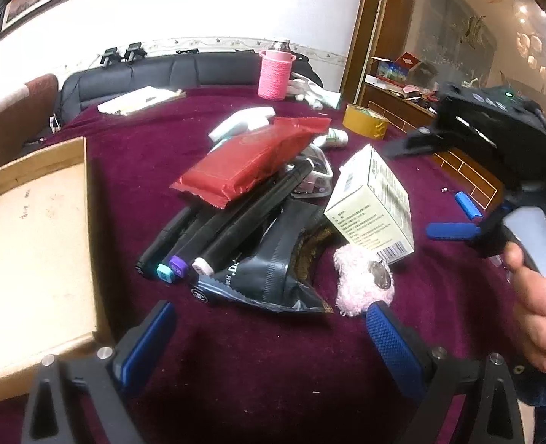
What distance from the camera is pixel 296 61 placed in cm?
142.4

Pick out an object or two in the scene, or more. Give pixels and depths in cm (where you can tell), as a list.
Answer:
- cardboard tray (25, 244)
- purple table (234, 377): 11.2 cm

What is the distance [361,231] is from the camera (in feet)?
0.573

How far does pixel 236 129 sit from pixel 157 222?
171 mm

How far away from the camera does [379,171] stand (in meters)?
0.193

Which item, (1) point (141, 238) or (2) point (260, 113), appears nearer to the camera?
(1) point (141, 238)

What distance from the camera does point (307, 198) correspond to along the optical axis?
0.250 metres

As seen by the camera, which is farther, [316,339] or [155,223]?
[155,223]

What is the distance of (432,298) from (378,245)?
8.5 centimetres

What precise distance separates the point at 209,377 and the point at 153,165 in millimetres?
250

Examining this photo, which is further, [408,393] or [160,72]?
[160,72]

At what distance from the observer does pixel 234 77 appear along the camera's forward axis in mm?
1329

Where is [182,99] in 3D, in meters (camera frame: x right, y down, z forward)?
(-0.231, -0.317, 0.513)

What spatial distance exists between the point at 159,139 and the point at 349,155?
31.4 cm

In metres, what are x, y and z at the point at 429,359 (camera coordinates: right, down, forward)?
(0.055, 0.048, 0.058)

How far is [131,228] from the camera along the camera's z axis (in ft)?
0.599

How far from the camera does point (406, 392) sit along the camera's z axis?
2.32 inches

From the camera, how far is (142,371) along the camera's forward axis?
2.55 inches
